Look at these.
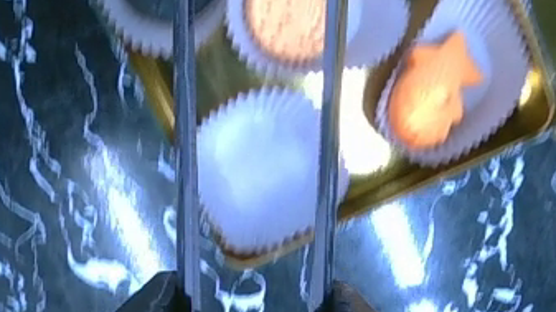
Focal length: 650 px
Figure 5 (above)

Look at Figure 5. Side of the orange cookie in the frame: right.
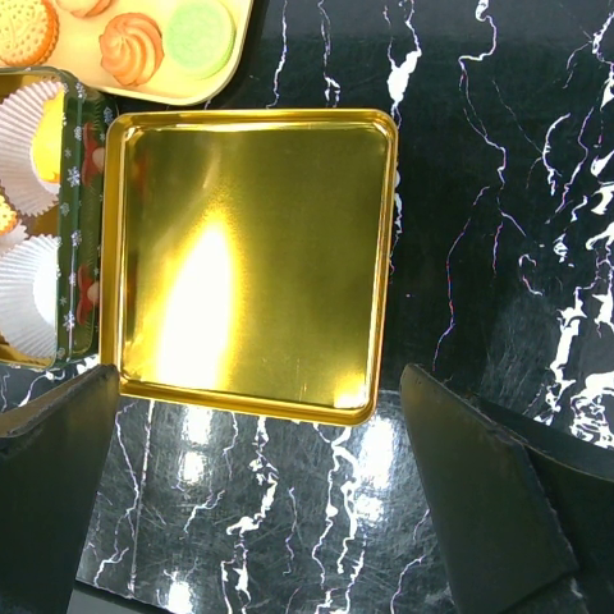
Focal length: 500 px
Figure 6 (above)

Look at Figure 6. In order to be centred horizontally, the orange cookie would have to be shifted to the right.
